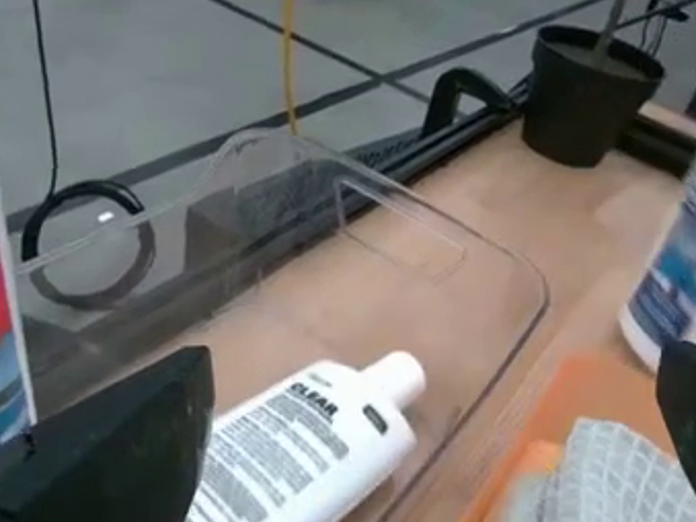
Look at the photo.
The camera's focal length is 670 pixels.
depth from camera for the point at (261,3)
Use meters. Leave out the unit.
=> 3.377
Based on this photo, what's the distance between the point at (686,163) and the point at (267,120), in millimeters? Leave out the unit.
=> 1940
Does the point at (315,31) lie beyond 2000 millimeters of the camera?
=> yes
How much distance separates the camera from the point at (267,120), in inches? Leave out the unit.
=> 95.4
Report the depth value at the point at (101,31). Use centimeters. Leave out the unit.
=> 276.1
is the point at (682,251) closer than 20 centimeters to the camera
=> no
